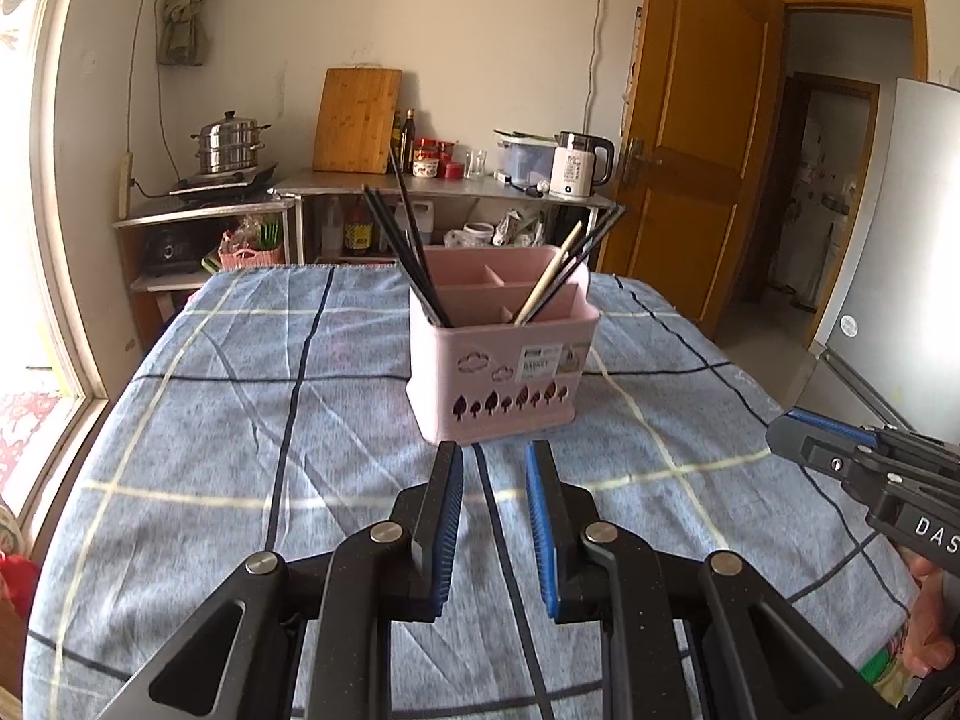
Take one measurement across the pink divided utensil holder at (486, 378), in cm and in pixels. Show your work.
Physical size: about 17.1 cm
Opposite edges: (503, 248), (503, 436)
Apparent size = 436 - 248 = 188 px
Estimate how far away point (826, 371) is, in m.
0.819
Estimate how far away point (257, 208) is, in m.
1.064
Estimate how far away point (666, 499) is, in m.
0.305
